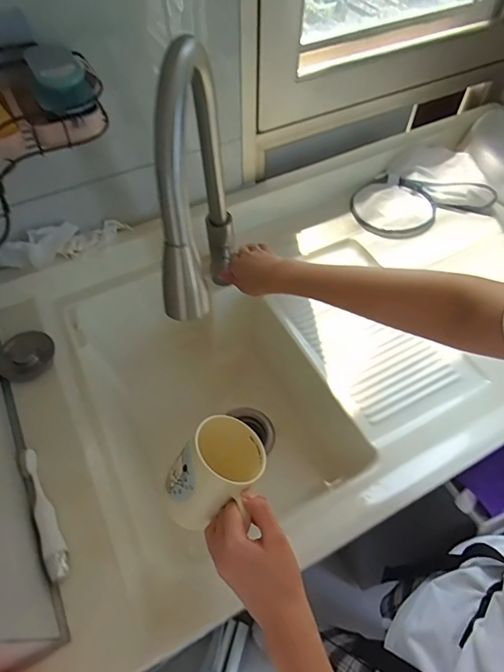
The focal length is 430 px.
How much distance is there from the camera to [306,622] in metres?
0.362

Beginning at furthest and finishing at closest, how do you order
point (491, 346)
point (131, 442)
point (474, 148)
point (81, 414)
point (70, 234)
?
point (474, 148) > point (131, 442) > point (70, 234) > point (81, 414) > point (491, 346)

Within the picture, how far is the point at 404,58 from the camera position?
0.801m

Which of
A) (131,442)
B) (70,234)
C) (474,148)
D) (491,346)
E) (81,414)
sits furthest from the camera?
(474,148)

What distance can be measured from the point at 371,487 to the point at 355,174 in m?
0.632

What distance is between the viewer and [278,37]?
63.3cm

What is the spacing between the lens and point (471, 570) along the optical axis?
45.6 centimetres

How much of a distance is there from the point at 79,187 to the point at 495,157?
81.1 cm

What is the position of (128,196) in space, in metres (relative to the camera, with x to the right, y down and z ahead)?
(-0.205, -0.231, 0.707)

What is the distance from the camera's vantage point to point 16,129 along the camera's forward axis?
45.0 cm

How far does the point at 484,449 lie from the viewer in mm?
594

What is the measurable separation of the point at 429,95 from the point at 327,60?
0.353 m

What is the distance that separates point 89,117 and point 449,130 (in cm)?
77.3

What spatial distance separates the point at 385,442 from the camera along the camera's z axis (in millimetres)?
604

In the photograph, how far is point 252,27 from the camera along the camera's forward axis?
60.8 centimetres

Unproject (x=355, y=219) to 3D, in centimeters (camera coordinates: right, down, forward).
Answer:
(20.5, -23.3, 85.3)

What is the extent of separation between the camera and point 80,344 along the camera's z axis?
27.35 inches

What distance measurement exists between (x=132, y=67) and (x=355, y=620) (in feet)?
4.642

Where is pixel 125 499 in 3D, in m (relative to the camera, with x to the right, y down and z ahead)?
(-0.165, 0.213, 0.558)

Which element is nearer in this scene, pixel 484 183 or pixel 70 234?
pixel 70 234

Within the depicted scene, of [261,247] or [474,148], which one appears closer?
[261,247]

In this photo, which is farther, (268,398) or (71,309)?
(268,398)

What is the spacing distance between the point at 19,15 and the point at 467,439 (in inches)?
30.16
